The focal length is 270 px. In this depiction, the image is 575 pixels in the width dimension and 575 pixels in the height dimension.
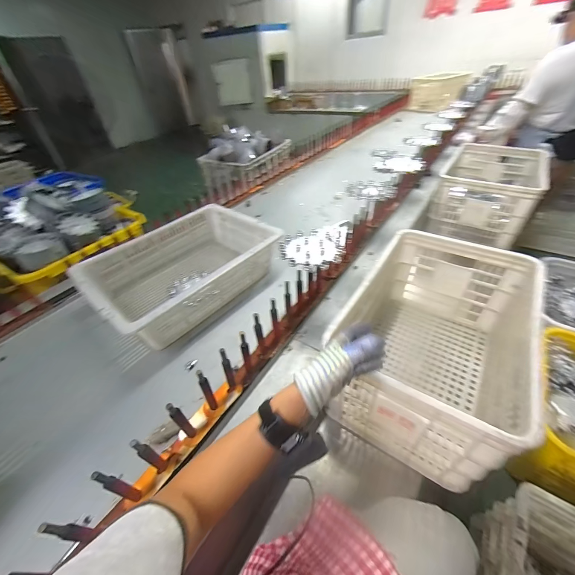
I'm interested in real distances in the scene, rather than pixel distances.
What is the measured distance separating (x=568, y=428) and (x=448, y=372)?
0.566 m

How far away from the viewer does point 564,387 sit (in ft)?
3.320

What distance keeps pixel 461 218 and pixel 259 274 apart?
91.1 centimetres

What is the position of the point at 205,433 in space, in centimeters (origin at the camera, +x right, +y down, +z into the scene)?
(-14.9, 26.6, 48.9)

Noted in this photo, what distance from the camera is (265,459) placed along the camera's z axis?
0.357 meters

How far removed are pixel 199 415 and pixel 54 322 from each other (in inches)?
23.69

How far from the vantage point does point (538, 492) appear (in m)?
0.737

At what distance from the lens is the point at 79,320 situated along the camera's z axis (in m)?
0.781

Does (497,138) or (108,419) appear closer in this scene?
(108,419)

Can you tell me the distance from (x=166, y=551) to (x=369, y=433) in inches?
20.10

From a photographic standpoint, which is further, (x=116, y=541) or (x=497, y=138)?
(x=497, y=138)

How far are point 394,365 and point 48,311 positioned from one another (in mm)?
1068

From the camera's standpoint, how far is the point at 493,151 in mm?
1309

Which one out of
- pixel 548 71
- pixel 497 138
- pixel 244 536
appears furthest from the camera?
pixel 497 138

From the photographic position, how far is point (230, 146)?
6.014 ft

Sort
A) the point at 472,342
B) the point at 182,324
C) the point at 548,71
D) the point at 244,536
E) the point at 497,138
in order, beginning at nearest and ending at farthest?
the point at 244,536
the point at 182,324
the point at 472,342
the point at 548,71
the point at 497,138

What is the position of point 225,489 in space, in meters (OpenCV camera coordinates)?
(-0.077, 0.252, 0.334)

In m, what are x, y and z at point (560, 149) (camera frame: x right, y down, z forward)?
(1.435, -0.723, 1.412)

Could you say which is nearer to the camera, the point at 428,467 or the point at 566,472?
the point at 428,467

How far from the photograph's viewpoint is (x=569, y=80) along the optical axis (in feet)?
4.007

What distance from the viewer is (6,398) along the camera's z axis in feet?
2.037

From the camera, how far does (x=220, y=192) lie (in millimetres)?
1212

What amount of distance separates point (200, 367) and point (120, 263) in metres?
0.476
